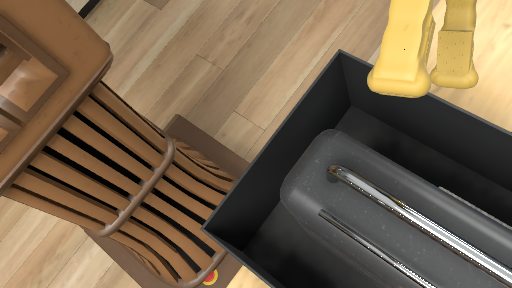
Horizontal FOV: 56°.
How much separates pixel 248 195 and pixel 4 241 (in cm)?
152.1

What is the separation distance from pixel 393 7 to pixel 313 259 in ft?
1.143

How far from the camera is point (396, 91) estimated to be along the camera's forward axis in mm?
239

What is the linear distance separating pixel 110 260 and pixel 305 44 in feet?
3.191

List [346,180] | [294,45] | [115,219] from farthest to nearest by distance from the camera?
[294,45], [115,219], [346,180]

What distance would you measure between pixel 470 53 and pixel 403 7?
4.21 inches

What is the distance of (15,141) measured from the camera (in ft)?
2.192

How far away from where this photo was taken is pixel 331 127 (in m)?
0.573

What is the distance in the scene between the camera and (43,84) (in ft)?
2.123

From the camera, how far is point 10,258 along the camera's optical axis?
5.442 feet

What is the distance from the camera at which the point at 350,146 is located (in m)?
0.405

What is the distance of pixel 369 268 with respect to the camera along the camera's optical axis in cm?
37.9

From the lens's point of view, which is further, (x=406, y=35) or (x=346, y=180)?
(x=346, y=180)

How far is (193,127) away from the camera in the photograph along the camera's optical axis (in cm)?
149.5

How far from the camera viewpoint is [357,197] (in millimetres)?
384

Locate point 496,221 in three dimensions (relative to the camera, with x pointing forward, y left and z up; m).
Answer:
(0.357, -0.179, -0.058)

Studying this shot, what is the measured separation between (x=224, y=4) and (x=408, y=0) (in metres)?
1.678

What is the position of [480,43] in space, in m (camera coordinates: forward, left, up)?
(0.576, -0.270, 0.121)

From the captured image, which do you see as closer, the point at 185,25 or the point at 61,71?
the point at 61,71

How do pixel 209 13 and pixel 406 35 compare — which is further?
pixel 209 13

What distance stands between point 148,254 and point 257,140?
1.876ft

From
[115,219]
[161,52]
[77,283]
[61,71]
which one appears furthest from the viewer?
[161,52]

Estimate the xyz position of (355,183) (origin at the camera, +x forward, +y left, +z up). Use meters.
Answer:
(0.354, -0.073, -0.029)
